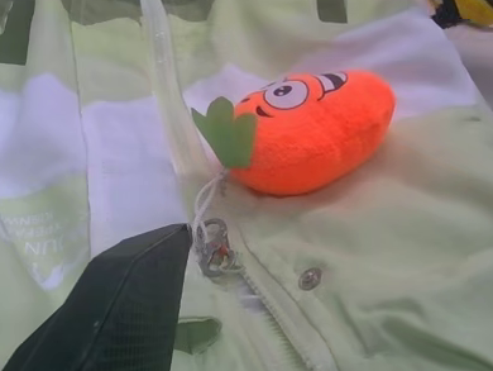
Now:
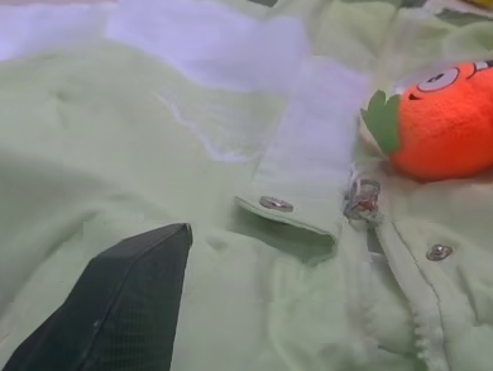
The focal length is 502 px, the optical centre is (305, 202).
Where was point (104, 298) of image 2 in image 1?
on the gripper
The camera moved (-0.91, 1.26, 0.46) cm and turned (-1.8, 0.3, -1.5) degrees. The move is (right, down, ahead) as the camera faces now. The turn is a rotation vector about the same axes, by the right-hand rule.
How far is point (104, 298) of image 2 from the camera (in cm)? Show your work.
Match in image 1: it moves with the camera, so can't triangulate
Depth: about 6.7 cm
